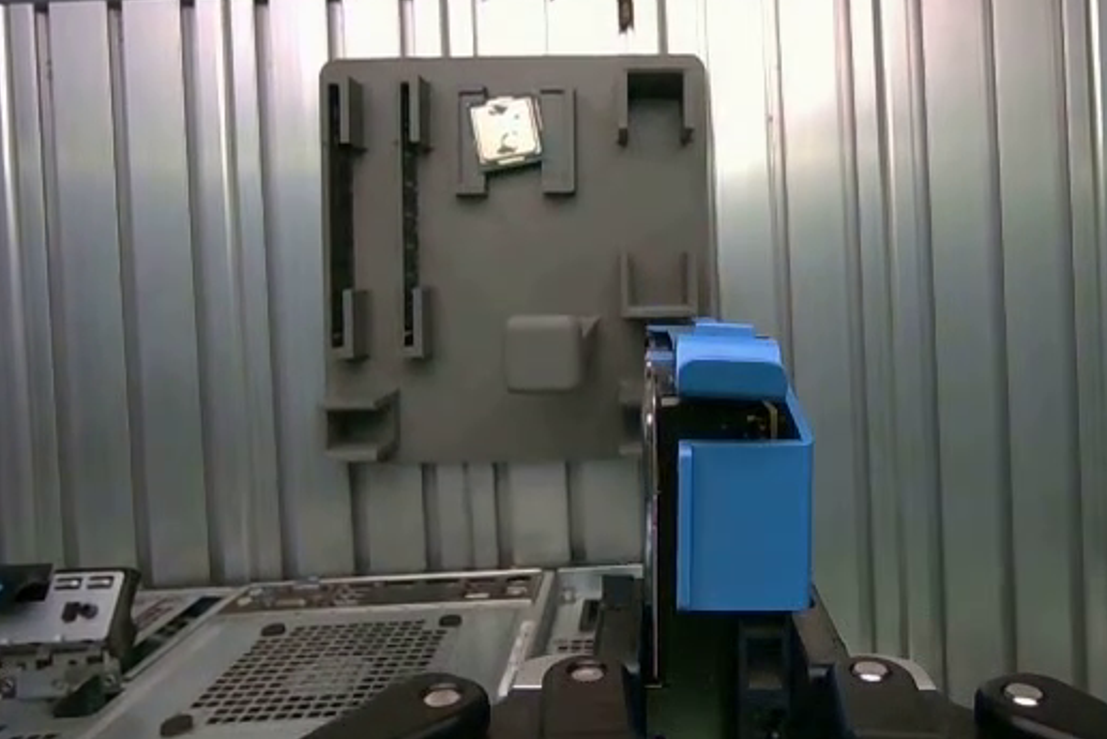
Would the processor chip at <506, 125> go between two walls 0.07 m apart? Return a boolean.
true
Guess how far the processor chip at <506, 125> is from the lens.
It's about 44.2 cm away.
